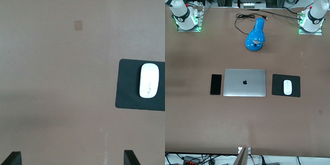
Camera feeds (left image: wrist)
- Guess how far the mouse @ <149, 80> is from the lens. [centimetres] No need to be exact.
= 55
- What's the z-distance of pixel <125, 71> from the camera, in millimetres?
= 559
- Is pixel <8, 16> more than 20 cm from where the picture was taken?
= Yep
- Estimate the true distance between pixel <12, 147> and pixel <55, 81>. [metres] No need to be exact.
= 0.28
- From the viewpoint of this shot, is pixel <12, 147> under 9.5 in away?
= Nope
